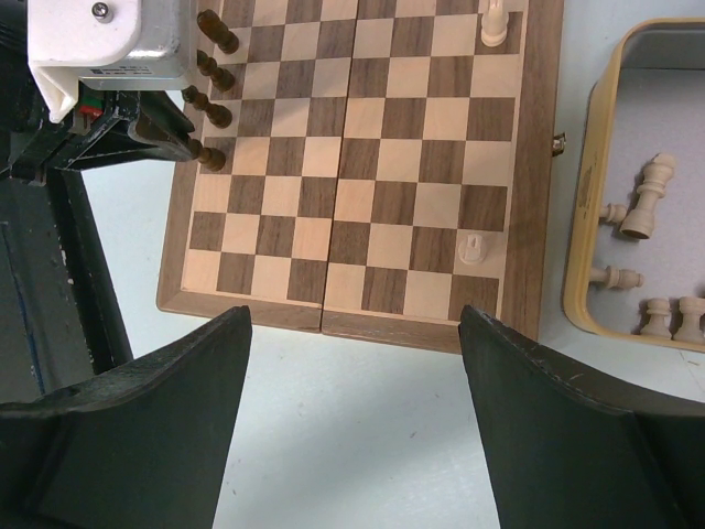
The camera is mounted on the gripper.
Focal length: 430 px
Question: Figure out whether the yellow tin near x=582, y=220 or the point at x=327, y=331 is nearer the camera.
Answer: the yellow tin near x=582, y=220

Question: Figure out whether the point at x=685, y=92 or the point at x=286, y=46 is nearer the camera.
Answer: the point at x=685, y=92

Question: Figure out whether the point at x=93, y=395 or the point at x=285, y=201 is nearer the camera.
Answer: the point at x=93, y=395

